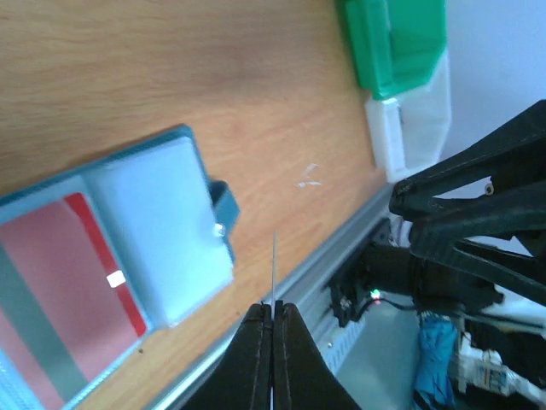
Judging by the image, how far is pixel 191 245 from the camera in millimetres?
196

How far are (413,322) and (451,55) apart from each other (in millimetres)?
527

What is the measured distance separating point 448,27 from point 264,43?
0.46 meters

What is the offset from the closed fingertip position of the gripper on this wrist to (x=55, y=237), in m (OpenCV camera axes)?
(-0.094, -0.019, 0.049)

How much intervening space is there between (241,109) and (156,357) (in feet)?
0.58

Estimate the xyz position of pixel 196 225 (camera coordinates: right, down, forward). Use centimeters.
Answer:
(-4.4, 1.4, 19.8)

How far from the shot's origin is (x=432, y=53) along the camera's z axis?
45.6 cm

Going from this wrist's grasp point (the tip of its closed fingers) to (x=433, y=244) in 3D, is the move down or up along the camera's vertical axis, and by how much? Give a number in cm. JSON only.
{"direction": "up", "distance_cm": 1.8}

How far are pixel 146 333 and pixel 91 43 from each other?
6.03 inches

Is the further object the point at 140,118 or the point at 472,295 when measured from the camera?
the point at 472,295

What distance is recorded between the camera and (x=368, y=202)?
0.48 metres

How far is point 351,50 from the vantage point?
40.5 cm

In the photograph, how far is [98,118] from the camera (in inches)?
6.57

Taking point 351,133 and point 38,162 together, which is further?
point 351,133

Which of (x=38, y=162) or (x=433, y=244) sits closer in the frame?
(x=433, y=244)

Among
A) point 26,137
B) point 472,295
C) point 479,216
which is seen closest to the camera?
point 479,216

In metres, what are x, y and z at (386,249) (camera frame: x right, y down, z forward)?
(0.152, 0.062, 0.437)

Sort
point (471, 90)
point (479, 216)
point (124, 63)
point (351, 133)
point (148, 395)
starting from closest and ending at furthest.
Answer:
point (479, 216) → point (124, 63) → point (148, 395) → point (351, 133) → point (471, 90)

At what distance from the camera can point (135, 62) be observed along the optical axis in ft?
0.59

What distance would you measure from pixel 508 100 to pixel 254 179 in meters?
0.53

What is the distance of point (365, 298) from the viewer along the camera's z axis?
0.44 m

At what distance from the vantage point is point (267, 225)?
286 millimetres

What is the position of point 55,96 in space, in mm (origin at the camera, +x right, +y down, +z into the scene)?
(-98, -49, 151)

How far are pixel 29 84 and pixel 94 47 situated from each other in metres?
0.04

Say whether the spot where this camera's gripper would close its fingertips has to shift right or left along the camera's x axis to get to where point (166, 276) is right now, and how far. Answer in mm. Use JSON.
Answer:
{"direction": "left", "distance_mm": 59}

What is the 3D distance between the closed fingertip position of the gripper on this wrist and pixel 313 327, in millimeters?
284

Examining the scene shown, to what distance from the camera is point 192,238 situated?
7.74 inches
